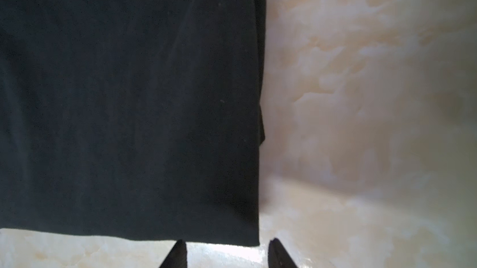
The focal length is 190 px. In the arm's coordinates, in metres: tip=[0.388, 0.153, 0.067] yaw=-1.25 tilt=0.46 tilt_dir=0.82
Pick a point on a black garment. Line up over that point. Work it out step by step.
Black garment: pixel (108, 66)
Going straight down, the gripper lands at: (240, 208)
Error right in the picture: about -0.097 m
Error up in the picture: about 0.101 m
Picture right, in the arm's axes = (cos(yaw), sin(yaw)) = (cos(-1.25), sin(-1.25)) = (0.315, -0.949)
Picture up, in the arm's axes = (-sin(yaw), cos(yaw)) = (0.949, 0.315)
Move = error right * picture right + error up * picture up = -0.097 * (0.315, -0.949) + 0.101 * (0.949, 0.315) = (0.065, 0.124) m
New position = tip + move = (0.388, 0.153) + (0.065, 0.124) = (0.453, 0.277) m
Distance to move = sqrt(0.065^2 + 0.124^2) = 0.140 m
Lined up before the move (within 0.02 m)? 0.140 >= 0.02, so no
